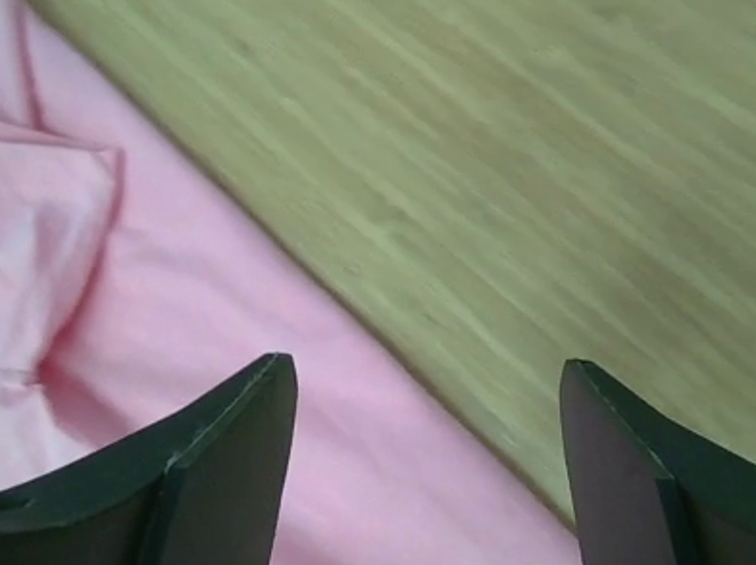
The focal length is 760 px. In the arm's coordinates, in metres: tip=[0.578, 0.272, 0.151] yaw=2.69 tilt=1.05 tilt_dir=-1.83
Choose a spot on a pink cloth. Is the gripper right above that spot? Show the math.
Pink cloth: at (39, 283)
Going straight down, the gripper lands at: (540, 383)
Gap right in the image ~ -0.206 m
Gap up in the image ~ 0.040 m
Image right, in the arm's axes = (cos(yaw), sin(yaw)) = (cos(2.69), sin(2.69)) = (-0.900, 0.436)
Image up, in the arm's axes = (-sin(yaw), cos(yaw)) = (-0.436, -0.900)
Move = gap right * image right + gap up * image up = -0.206 * (-0.900, 0.436) + 0.040 * (-0.436, -0.900) = (0.168, -0.126) m
Target = tip + move = (0.578, 0.272) + (0.168, -0.126) = (0.746, 0.146) m
Length of the move = sqrt(0.168**2 + (-0.126)**2) = 0.210 m
Lined up (within 0.02 m)? 0.210 >= 0.02, so no
